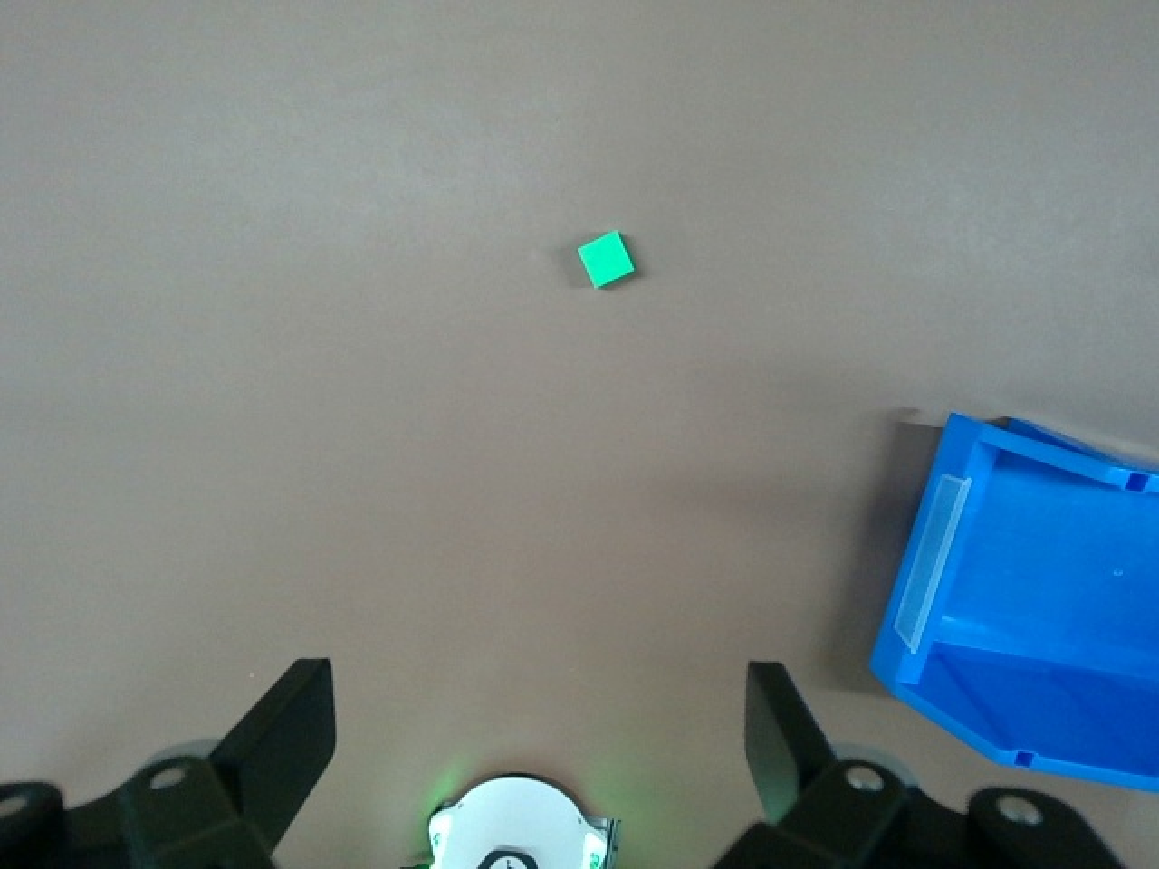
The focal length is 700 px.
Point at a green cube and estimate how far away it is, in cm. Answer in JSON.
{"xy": [605, 257], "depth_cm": 57.9}
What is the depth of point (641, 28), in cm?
55.0
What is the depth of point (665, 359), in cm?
61.4
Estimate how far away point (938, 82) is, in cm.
54.5
